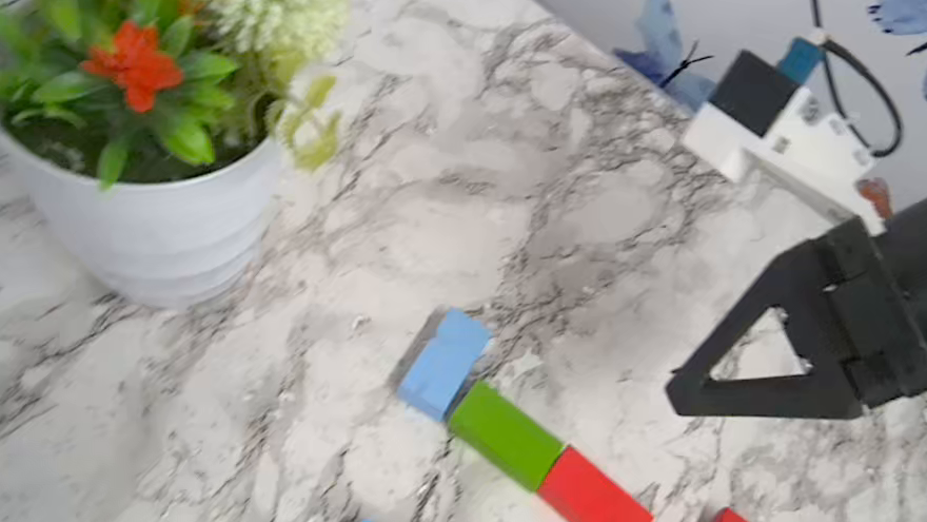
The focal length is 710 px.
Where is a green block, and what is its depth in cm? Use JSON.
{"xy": [491, 424], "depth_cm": 39.4}
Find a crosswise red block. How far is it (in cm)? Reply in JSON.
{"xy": [582, 494], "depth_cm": 38.8}
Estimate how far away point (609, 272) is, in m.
0.492
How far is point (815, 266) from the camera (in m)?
0.268
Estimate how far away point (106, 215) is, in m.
0.305
